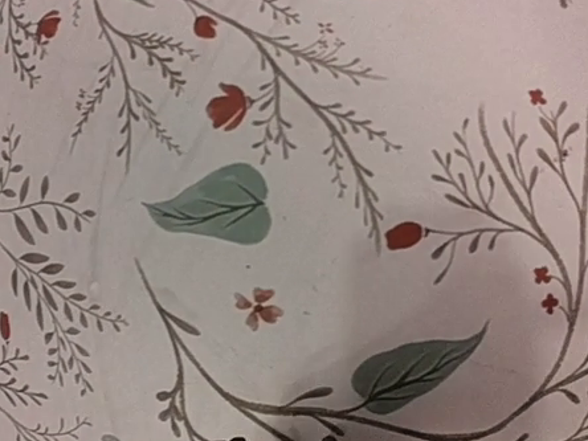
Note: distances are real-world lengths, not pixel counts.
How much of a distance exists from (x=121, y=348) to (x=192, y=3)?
0.097 meters

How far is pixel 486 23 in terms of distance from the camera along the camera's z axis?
9.3cm

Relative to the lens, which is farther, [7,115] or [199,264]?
[7,115]

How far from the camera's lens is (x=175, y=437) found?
0.111 metres

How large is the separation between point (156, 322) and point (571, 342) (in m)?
0.102

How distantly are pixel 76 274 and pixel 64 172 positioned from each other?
3.0 centimetres

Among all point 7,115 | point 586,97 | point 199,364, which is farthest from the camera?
point 7,115

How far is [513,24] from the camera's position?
0.300 ft

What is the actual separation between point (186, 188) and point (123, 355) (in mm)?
50

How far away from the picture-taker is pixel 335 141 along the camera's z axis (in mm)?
102

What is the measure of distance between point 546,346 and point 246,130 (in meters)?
0.087

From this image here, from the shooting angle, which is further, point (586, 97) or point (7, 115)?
point (7, 115)

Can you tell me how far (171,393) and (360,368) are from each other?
0.051 metres

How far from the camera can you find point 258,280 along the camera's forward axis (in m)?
0.106

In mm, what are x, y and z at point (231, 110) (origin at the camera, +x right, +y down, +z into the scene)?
(-15, -27, 108)

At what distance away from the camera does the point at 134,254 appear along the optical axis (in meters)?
0.114

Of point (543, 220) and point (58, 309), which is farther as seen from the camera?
point (58, 309)

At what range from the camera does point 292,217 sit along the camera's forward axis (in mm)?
104

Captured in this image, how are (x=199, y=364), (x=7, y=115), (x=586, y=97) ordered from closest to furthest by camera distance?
(x=586, y=97), (x=199, y=364), (x=7, y=115)

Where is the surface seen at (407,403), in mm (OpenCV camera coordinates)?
(26, 42, 96)

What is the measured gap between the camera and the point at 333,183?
102 millimetres

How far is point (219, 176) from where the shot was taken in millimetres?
109

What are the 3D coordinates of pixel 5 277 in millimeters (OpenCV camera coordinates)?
(-95, 19, 128)
